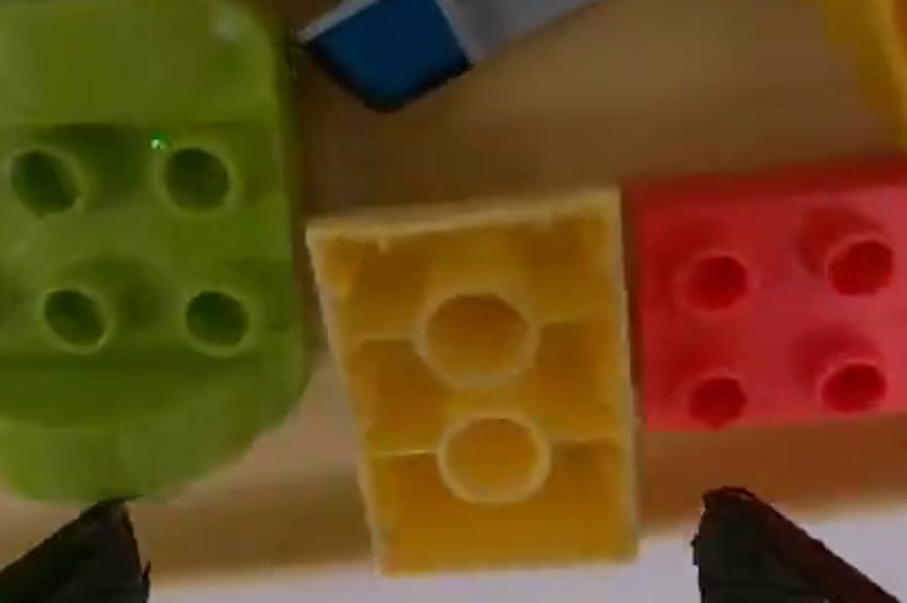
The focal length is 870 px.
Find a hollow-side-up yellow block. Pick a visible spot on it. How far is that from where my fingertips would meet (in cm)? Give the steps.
Where the fingertips would meet: at (422, 542), depth ~ 9.5 cm
Hollow-side-up yellow block: at (491, 397), depth ~ 9.8 cm
Ahead = object depth - fingertip depth = 9.8 - 9.5 = 0.3 cm
Right of the fingertips ~ 0.8 cm
Down from the fingertips ~ -1.5 cm
Distance = sqrt(ahead**2 + right**2 + down**2) = sqrt(0.3**2 + 0.8**2 + (-1.5)**2) = 1.7 cm
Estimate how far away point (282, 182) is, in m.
0.090
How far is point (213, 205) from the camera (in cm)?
9.0
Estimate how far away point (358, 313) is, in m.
0.096
